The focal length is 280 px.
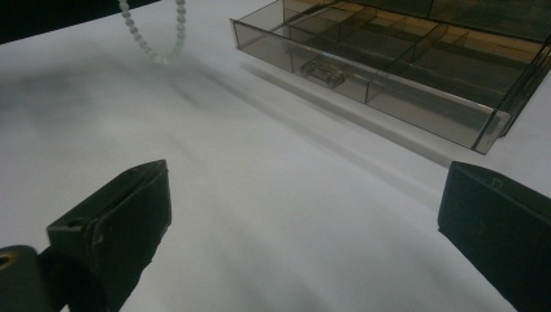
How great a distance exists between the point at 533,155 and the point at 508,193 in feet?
0.604

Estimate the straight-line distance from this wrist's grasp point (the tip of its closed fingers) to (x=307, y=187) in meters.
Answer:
0.084

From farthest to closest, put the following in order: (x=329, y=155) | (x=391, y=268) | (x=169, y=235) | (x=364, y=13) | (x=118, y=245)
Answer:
(x=364, y=13) > (x=329, y=155) > (x=169, y=235) > (x=391, y=268) > (x=118, y=245)

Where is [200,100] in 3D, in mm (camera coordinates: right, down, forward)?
(-74, -54, 280)

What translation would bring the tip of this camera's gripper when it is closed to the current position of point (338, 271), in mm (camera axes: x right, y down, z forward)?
(25, 56, 40)

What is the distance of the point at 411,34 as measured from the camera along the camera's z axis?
0.222m

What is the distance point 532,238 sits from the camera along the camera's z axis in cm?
6.1

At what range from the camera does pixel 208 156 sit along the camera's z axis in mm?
223

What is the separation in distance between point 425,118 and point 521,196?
11.8 cm

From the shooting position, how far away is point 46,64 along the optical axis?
0.367m

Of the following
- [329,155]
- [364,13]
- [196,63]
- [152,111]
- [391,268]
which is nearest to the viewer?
[391,268]

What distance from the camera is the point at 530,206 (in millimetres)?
62

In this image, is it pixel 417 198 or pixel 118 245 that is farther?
pixel 417 198

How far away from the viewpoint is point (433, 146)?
214 mm

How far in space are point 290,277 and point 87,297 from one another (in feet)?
0.366

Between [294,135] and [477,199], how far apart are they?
0.166 metres

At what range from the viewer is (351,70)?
0.631ft

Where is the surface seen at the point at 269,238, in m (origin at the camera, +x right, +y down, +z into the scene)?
(-0.003, 0.050, 0.169)

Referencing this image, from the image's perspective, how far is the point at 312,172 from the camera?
20.4cm

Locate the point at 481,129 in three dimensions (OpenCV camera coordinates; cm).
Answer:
(11.4, -1.5, 15.4)

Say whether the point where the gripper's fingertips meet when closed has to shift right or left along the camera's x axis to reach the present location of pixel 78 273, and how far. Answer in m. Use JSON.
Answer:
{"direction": "left", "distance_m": 0.048}

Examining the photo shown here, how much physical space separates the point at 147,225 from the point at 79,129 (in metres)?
0.242

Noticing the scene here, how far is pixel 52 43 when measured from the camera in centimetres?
41.7

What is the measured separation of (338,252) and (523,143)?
169mm

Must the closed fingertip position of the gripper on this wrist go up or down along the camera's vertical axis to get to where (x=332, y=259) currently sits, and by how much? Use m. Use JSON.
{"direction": "down", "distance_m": 0.051}

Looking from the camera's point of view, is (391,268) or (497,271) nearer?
(497,271)

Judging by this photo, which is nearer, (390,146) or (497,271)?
(497,271)
